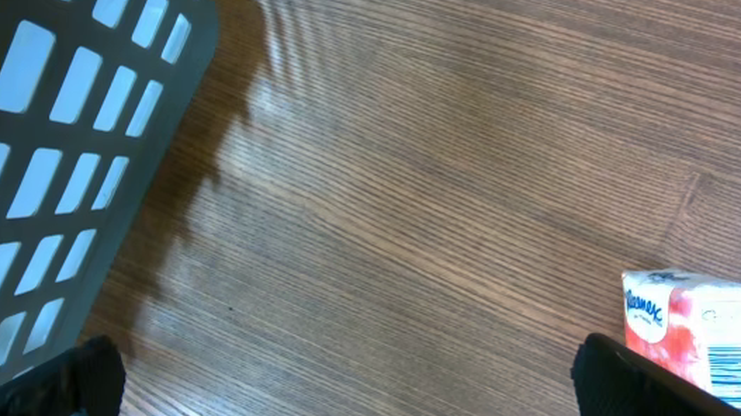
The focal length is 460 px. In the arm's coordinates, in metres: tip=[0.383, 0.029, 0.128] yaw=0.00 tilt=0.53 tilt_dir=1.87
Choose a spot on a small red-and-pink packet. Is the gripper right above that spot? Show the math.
Small red-and-pink packet: at (698, 316)
Where the gripper would land: (395, 280)
Offset right in the image ≈ 0.112 m
Offset up in the image ≈ -0.003 m
Image right, in the arm's axes = (cos(yaw), sin(yaw)) = (cos(0.00), sin(0.00)) = (1.000, 0.000)
Image up, in the arm's axes = (-sin(yaw), cos(yaw)) = (0.000, 1.000)
Move = offset right × image right + offset up × image up = 0.112 × (1.000, 0.000) + (-0.003) × (0.000, 1.000) = (0.112, -0.003) m
New position = tip + move = (0.383, 0.029) + (0.112, -0.003) = (0.495, 0.026) m
Distance to move = √(0.112² + (-0.003)²) = 0.112 m
Lined up (within 0.02 m)? 0.112 ≥ 0.02, so no
